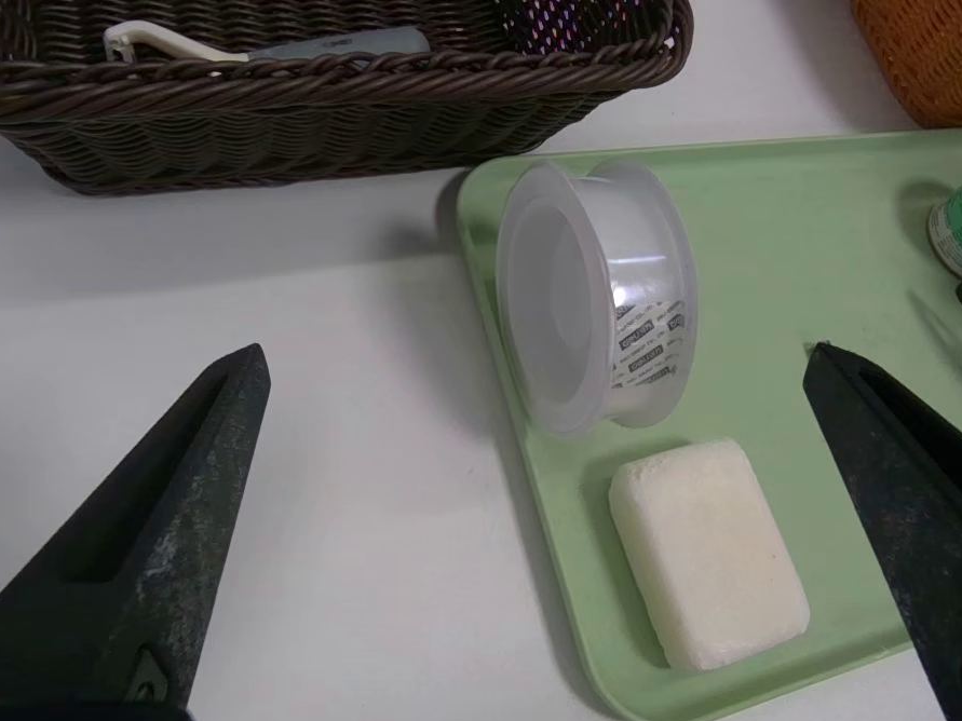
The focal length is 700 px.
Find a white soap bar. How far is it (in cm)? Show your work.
Pixel: (718, 581)
Edges: (668, 451), (746, 656)
Span in the image = √((746 − 668)² + (656 − 451)²) = 219 px
Actual span ≈ 8.3 cm
Depth = focal length × actual span ÷ span in the image = 700 × 8.3 ÷ 219 = 26.5 cm
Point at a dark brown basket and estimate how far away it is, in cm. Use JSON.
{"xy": [579, 63], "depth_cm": 26.9}
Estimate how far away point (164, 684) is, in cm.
7.6
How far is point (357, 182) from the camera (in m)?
0.34
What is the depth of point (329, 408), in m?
0.30
